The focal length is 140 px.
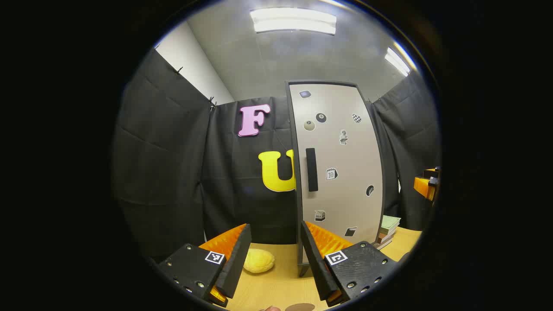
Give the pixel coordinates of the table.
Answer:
[280, 285]

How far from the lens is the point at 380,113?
1044mm

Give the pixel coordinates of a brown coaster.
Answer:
(300, 307)
